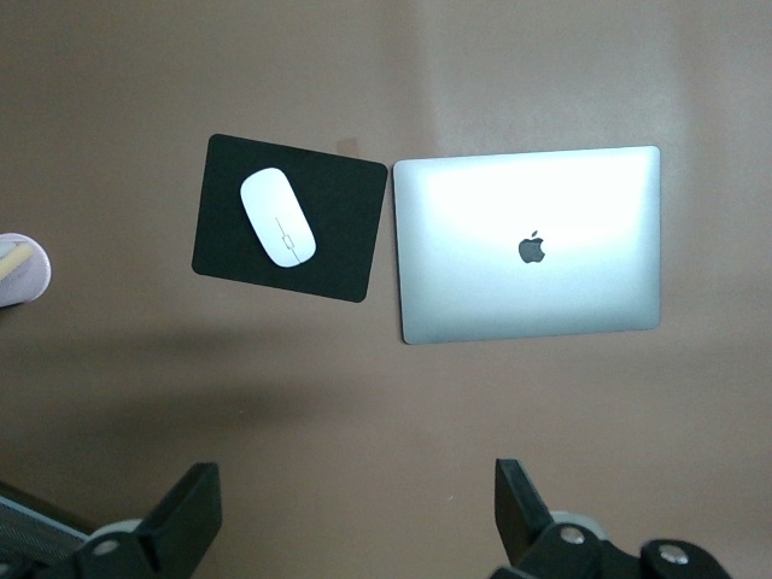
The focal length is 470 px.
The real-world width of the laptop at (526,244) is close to 0.21 m.
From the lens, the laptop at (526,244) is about 0.54 m away.
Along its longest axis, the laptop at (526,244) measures 0.30 m.
